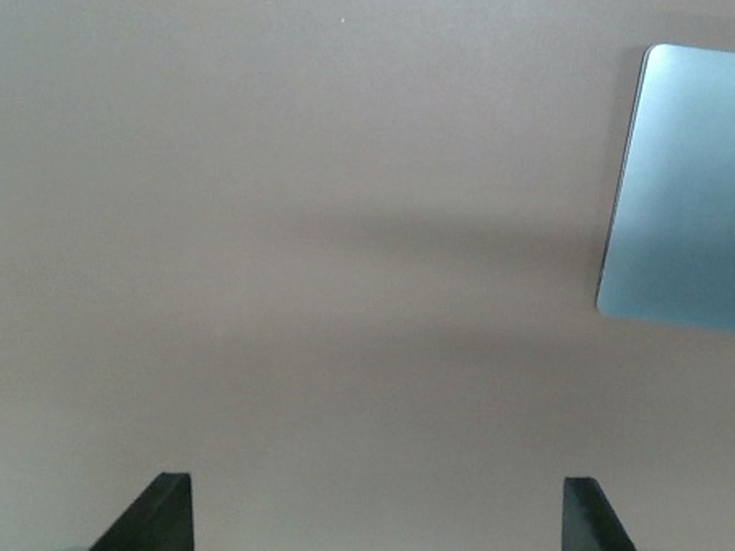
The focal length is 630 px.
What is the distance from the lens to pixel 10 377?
603 millimetres

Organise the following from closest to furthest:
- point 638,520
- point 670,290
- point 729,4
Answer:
point 729,4 < point 670,290 < point 638,520

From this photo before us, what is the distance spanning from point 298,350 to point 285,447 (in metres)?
0.097

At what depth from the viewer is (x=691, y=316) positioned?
482 millimetres

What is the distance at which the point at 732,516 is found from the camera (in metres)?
0.532

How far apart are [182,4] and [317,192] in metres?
0.174

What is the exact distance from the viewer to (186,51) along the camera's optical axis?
19.33 inches

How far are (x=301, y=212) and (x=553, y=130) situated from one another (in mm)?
208

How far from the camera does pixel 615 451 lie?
1.743 ft

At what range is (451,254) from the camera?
50.4cm

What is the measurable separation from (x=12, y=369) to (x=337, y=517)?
0.325m

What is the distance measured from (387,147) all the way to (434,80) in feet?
0.204

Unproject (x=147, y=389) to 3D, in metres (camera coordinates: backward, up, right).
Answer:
(-0.584, -0.101, -0.195)

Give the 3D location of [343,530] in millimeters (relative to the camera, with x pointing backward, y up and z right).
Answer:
(-596, -236, -21)

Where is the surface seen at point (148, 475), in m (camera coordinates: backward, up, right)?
(-0.611, -0.186, -0.202)

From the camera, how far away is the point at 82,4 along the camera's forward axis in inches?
19.43

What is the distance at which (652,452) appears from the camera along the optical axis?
527 mm

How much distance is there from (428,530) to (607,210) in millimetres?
331

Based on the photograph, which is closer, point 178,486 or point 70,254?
point 178,486

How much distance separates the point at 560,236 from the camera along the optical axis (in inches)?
19.16

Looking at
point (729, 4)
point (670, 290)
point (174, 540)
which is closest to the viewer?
point (174, 540)

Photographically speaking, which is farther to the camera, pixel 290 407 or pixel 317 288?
pixel 290 407
